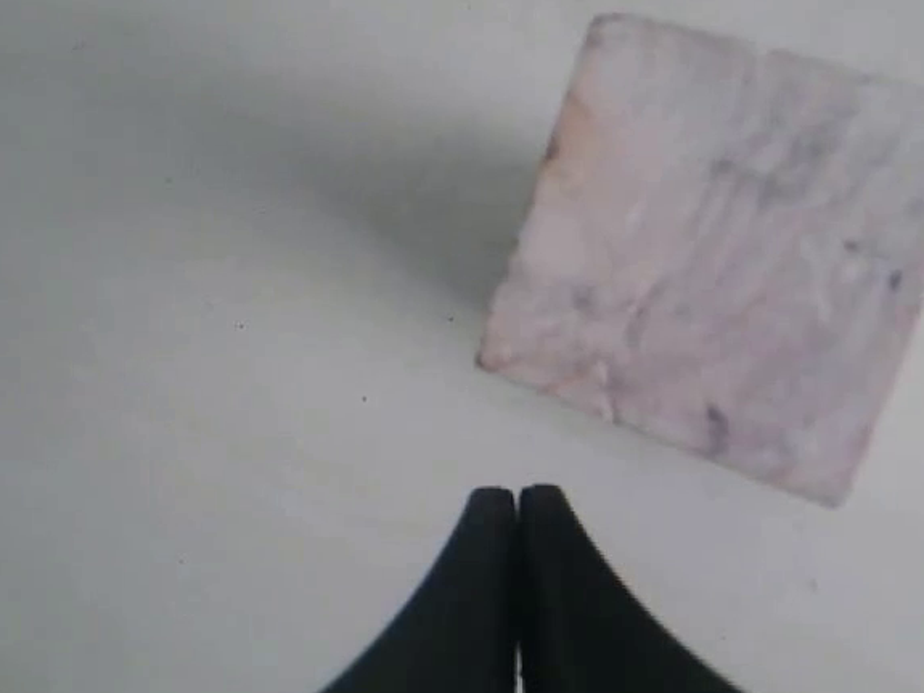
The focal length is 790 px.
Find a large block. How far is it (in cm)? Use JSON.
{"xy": [743, 213], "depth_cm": 7.6}
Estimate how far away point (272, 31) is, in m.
0.363
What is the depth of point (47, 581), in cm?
38.0
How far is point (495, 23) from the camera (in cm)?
33.0
